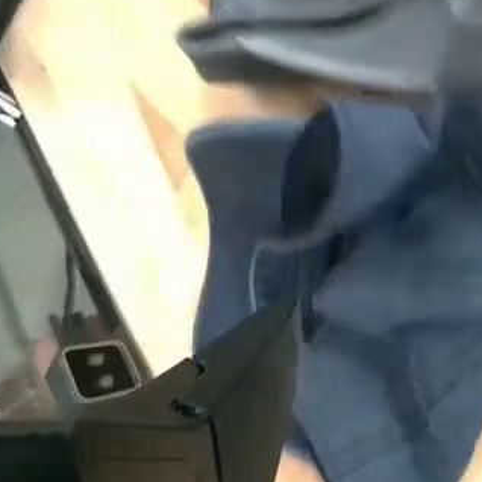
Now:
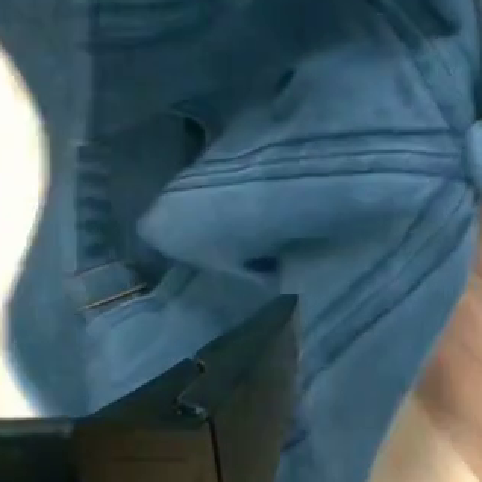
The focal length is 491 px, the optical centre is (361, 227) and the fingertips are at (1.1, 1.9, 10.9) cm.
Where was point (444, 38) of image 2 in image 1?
out of view
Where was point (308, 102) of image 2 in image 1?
[429, 236]
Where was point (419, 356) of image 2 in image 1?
out of view
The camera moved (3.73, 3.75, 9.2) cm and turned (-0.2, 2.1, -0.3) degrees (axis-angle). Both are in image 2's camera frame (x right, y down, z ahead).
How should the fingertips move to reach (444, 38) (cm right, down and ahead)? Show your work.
In image 1: out of view, so can't triangulate
Estimated depth ≈ 11.9 cm
Right of the camera = (x - centre x) · depth / focal length = (444 - 361) · 11.9 / 491 = 2.0 cm
Down from the camera = (y - centre y) · depth / focal length = (38 - 227) · 11.9 / 491 = -4.6 cm
Offset = (right, down, depth) - fingertips = (2.0, -4.6, 11.9) - (1.1, 1.9, 10.9) = (0.9, -6.5, 1.0) cm
Between the fingers? no
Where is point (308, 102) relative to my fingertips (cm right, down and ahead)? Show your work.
In image 1: (429, 236)
Lens distortion: small
Corrected for the turn = (429, 236) rotated by (0.2, -2.1, 0.3) degrees = (411, 235)
Parallax in y = 235 - 102 = 133 px
Pixels from centre = 235 - 227 = 8 px
Depth = (focal length · move down - pixels from centre · move ahead) / parallax = (491 · 3.75 - 8 · 9.2) / 133 = (1841.25 - 73.6) / 133 = 1767.65 / 133 = 13.3 cm
Right of the camera = (x - centre x) · depth / focal length = (308 - 361) · 13.3 / 491 = -1.4 cm
Down from the camera = (y - centre y) · depth / focal length = (102 - 227) · 13.3 / 491 = -3.4 cm
Offset = (right, down, depth) - fingertips = (-1.4, -3.4, 13.3) - (1.1, 1.9, 10.9) = (-2.5, -5.3, 2.4) cm
Between the fingers? no
